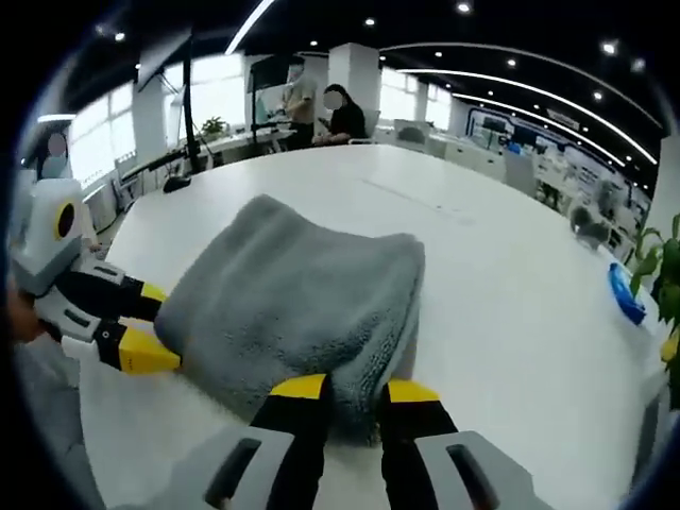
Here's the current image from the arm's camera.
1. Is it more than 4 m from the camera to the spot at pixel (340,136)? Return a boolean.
False
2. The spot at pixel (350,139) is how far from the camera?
It's roughly 1.835 m from the lens.
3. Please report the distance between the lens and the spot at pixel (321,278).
0.140 m from the camera.
